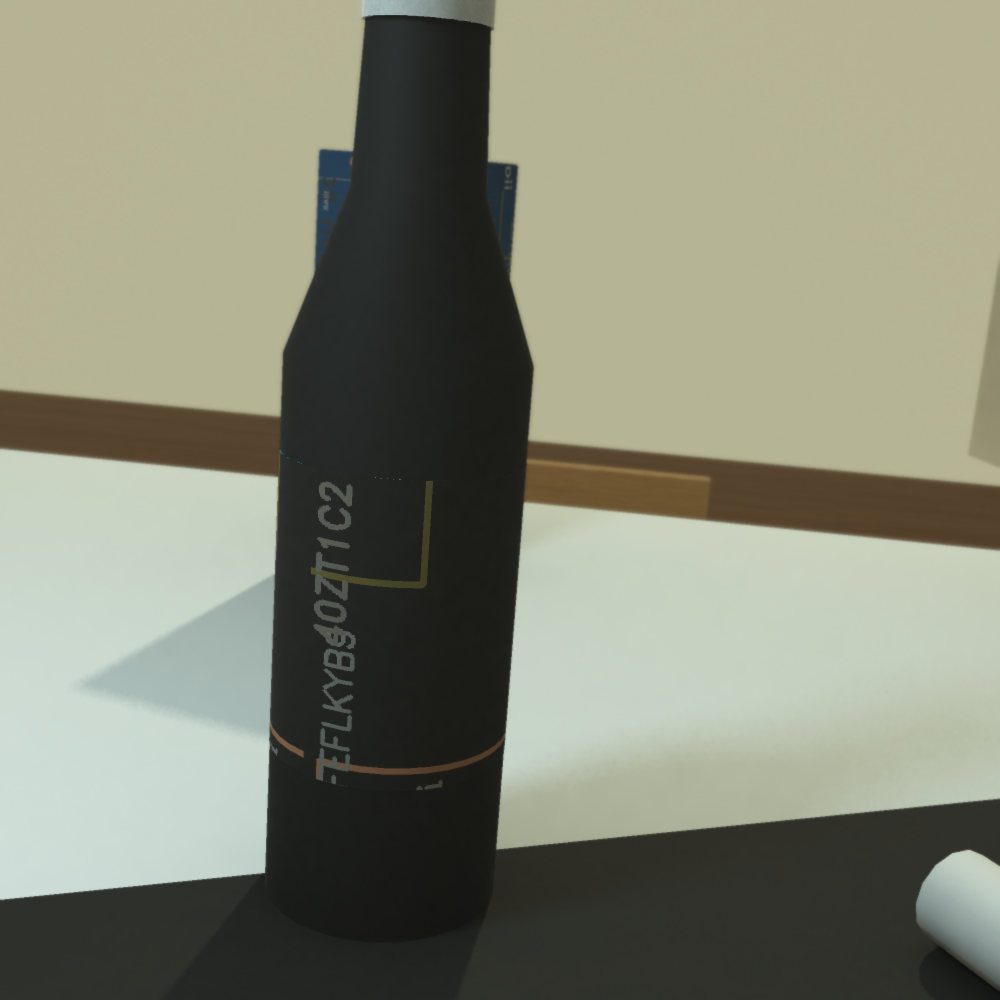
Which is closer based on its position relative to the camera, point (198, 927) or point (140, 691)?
point (198, 927)

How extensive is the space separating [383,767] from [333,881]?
0.108ft

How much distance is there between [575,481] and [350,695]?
9.261 ft

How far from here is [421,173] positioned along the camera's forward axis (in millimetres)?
294

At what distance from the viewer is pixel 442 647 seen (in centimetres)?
30.8

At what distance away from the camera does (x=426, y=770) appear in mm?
315

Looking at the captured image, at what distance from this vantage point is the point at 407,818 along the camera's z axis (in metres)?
0.316

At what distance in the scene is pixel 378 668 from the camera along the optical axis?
30.6 cm

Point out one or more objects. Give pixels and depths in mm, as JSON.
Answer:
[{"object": "bottle", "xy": [400, 509], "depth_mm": 298}]

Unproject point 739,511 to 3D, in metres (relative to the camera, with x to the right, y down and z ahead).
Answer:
(0.729, 0.035, 4.067)

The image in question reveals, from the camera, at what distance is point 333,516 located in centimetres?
30.1

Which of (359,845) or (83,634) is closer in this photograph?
(359,845)

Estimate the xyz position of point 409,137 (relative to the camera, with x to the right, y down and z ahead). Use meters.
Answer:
(-0.020, -0.080, 0.293)

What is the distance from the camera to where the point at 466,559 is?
30.6 centimetres

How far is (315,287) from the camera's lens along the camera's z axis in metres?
0.305

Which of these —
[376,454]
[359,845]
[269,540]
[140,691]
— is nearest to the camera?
[376,454]

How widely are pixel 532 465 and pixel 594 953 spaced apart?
9.217ft

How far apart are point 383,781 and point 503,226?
1.213ft
